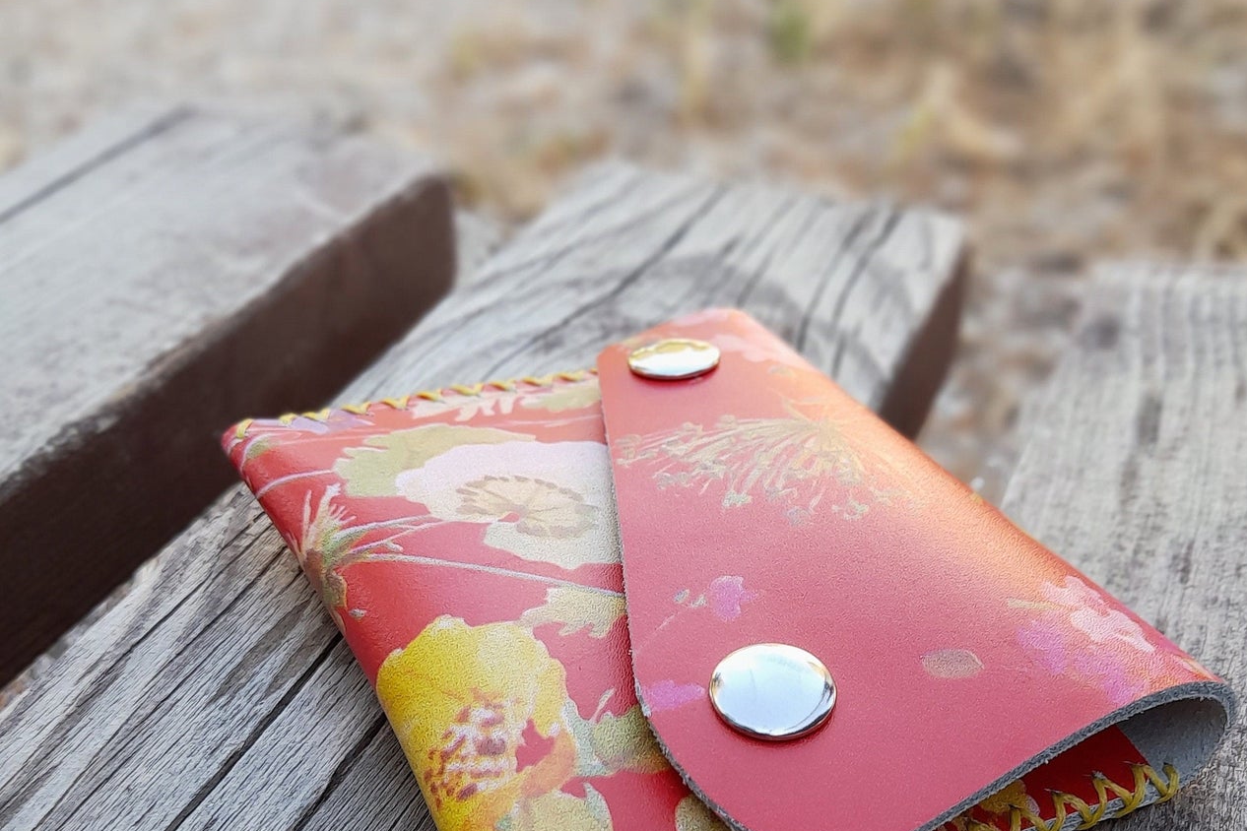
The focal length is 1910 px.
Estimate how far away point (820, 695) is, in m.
0.190
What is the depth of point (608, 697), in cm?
19.7
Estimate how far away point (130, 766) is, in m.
0.208
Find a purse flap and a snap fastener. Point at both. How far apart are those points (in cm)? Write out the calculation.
Purse flap: pixel (859, 605), depth ≈ 19.8 cm
Snap fastener: pixel (771, 691), depth ≈ 19.1 cm
Offset in the image plane ≈ 1.3 cm
Depth offset = 19.8 − 19.1 = 0.7 cm
Straight-line distance = √(offset in the image plane² + depth offset²) = √(1.3² + 0.7²) = 1.5 cm
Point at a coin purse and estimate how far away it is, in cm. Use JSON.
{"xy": [707, 652], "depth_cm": 19.6}
